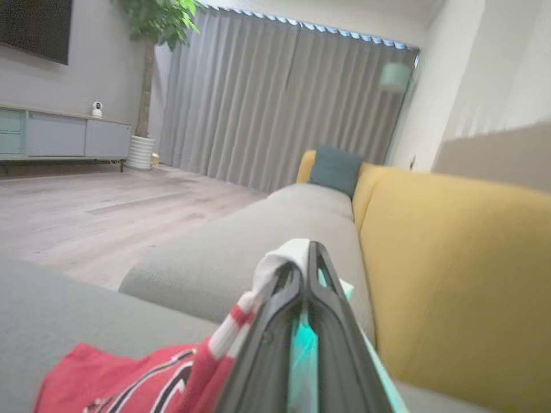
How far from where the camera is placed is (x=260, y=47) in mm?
3654

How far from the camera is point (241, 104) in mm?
3794

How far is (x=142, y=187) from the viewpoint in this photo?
103.21 inches

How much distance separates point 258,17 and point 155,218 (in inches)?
116.64

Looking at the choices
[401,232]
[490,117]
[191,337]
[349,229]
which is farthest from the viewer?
[490,117]

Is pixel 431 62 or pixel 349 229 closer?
pixel 349 229

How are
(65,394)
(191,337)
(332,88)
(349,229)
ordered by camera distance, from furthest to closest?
(332,88), (349,229), (191,337), (65,394)

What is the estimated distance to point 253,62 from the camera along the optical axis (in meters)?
3.695

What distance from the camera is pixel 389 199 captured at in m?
0.997

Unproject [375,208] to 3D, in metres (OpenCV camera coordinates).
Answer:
(0.443, 0.008, 1.229)

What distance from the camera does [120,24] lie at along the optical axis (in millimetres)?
3014

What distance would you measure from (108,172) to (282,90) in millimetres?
2181

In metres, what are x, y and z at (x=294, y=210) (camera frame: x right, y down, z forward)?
(0.091, 0.018, 1.332)

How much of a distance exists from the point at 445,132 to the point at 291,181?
2.362m

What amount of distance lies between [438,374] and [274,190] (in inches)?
136.66

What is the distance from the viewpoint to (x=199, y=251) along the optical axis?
689mm

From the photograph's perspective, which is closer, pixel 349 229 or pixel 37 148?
pixel 349 229

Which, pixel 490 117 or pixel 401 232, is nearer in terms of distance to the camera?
pixel 401 232

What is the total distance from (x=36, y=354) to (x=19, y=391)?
50 millimetres

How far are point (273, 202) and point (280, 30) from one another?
300.4 centimetres

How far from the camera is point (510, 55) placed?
144.4 cm

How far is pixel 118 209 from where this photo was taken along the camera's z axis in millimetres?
1939

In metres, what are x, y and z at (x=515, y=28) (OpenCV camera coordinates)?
(1.281, -0.961, 1.424)
